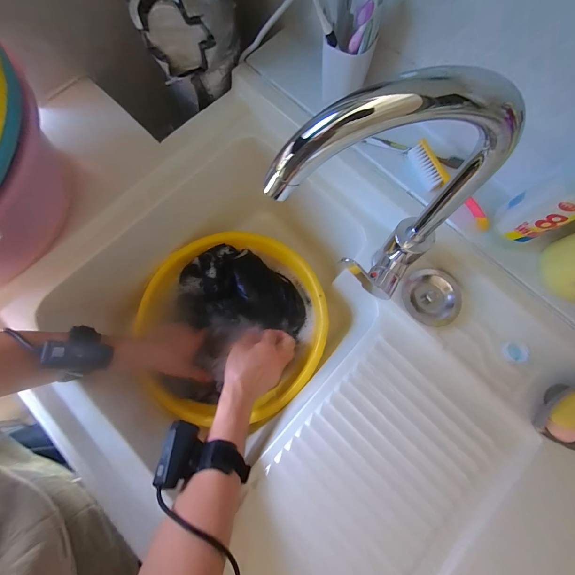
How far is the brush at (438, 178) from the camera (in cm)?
41.4
